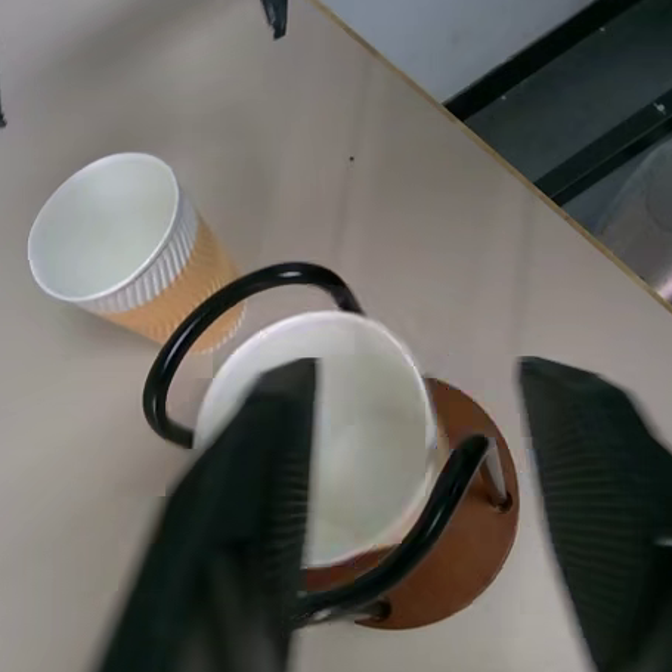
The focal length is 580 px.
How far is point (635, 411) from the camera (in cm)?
8.0
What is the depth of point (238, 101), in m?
0.358
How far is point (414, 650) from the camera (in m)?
0.227
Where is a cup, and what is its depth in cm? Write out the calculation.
Location: (123, 248)
Edge pixels: (70, 302), (185, 196)
Apparent span = √((185 − 70)² + (302 − 196)²) = 156 px
Physical span ≈ 6.2 cm
Depth = focal length × physical span / apparent span = 580 × 6.2 / 156 = 23.1 cm
